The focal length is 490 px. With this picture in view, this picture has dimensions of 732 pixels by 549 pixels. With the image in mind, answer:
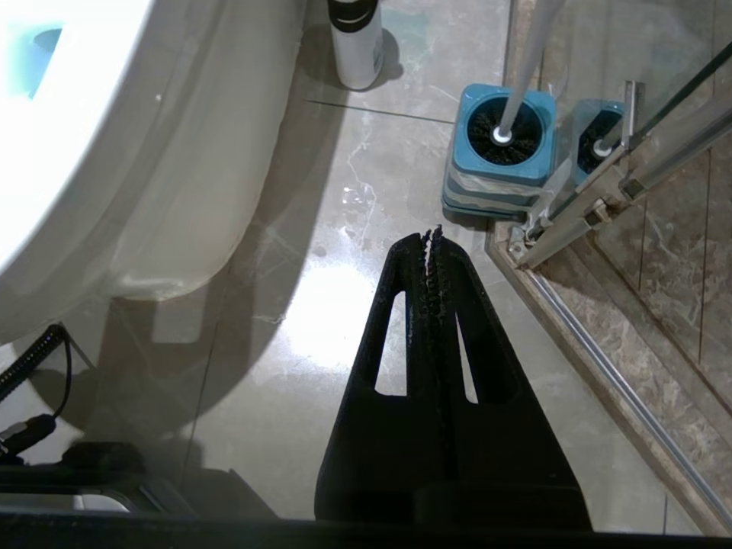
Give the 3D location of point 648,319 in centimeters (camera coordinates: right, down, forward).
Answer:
(34.3, 5.5, 59.6)

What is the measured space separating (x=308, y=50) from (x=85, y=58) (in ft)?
1.514

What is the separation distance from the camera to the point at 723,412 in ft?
1.848

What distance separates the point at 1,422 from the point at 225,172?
43.5 cm

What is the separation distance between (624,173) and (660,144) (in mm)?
48

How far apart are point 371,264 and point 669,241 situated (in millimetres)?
381

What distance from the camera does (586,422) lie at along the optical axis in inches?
23.56

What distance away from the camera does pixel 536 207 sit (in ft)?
1.865

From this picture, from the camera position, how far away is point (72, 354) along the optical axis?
25.35 inches

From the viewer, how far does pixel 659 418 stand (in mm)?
554

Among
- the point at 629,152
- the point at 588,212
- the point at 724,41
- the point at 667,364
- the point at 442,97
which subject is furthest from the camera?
the point at 442,97

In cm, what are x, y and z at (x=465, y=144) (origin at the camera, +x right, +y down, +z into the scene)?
(10.5, -13.9, 53.0)

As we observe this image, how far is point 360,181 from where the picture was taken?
26.57 inches

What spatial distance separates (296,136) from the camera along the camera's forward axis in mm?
688

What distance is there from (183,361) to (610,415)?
1.754 ft

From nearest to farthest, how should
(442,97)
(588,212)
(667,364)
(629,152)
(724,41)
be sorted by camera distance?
(724,41)
(629,152)
(588,212)
(667,364)
(442,97)

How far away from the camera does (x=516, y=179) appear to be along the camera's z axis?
1.744 feet

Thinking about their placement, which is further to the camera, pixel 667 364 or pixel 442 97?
pixel 442 97

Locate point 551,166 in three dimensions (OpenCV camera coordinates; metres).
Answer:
(0.193, -0.113, 0.517)

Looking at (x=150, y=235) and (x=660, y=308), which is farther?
(x=660, y=308)

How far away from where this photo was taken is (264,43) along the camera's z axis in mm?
529

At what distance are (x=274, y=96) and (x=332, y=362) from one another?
1.117 ft

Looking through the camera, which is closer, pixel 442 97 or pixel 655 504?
pixel 655 504
